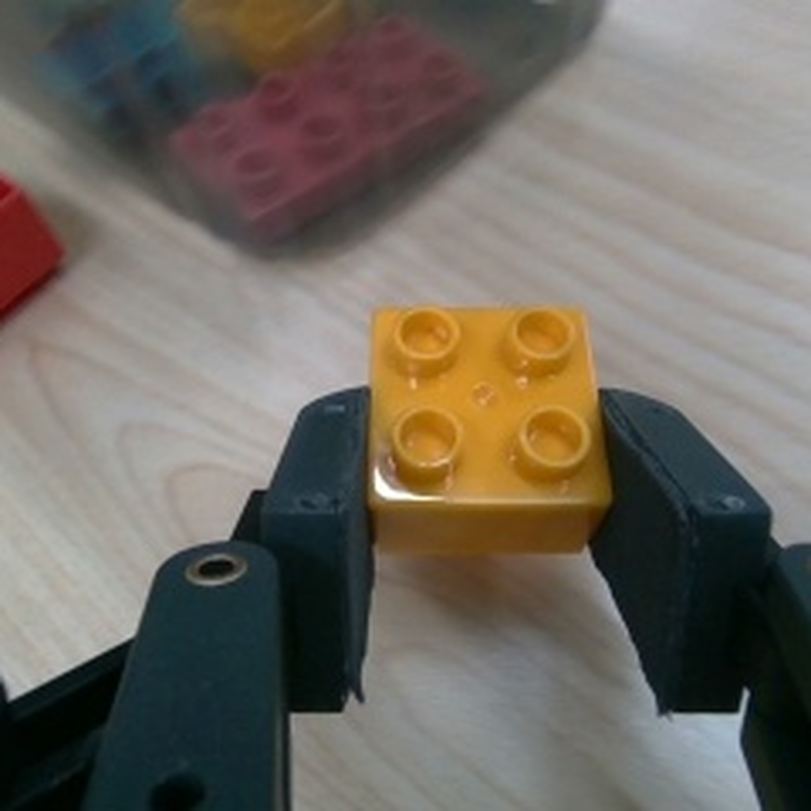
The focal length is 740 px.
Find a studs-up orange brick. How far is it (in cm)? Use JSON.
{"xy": [488, 440], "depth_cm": 9.0}
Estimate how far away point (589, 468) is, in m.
0.09
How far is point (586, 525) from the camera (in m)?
0.09
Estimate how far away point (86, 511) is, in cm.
13.1
